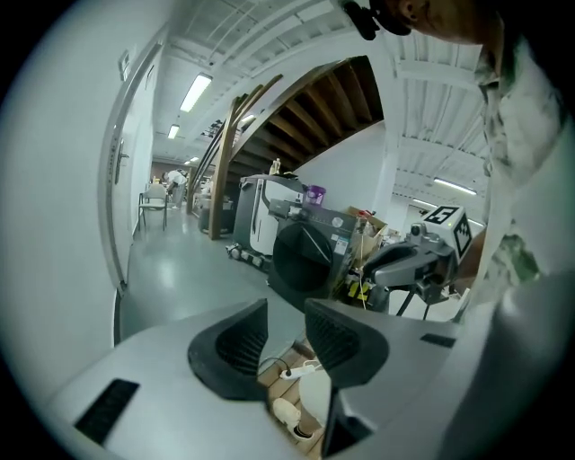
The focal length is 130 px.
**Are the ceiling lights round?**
No, they're long strips.

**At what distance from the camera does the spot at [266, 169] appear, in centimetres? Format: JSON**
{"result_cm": 251.8}

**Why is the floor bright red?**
The floor isn't red; it's a pale grey-green.

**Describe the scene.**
A wide fisheye view shows a workshop-like indoor space with white walls, a pale floor and strip lights on the ceiling. Dark gripper fingers are in the foreground, with a wooden staircase structure and grey and black equipment behind them. Part of a person is visible at the right edge.

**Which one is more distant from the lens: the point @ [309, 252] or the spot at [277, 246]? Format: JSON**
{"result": "spot at [277, 246]"}

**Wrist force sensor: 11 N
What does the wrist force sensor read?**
11 N

